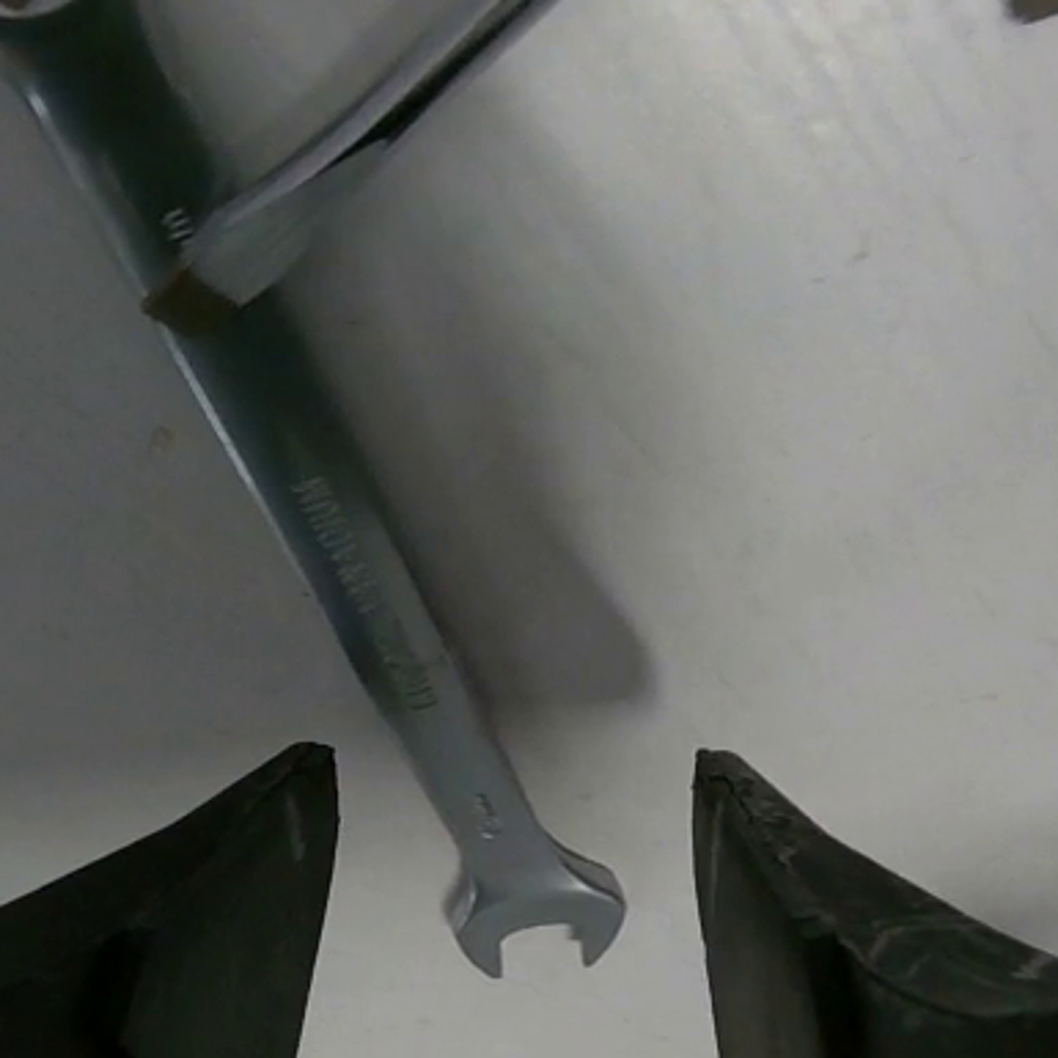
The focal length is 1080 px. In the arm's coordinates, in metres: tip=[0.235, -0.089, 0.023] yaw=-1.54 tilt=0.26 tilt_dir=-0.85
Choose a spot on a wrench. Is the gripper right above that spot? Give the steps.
Wrench: at (70, 48)
Spot straight below the gripper: (496, 714)
Offset right in the image: about -0.033 m
Offset up in the image: about 0.090 m
Image right, in the arm's axes = (cos(yaw), sin(yaw)) = (cos(-1.54), sin(-1.54)) = (0.031, -1.000)
Image up, in the arm's axes = (-sin(yaw), cos(yaw)) = (1.000, 0.031)
Move = offset right * image right + offset up * image up = -0.033 * (0.031, -1.000) + 0.090 * (1.000, 0.031) = (0.089, 0.036) m
Target = tip + move = (0.235, -0.089) + (0.089, 0.036) = (0.324, -0.053) m
Length of the move = sqrt(0.089^2 + 0.036^2) = 0.096 m
Lined up (within 0.02 m)? 0.096 >= 0.02, so no
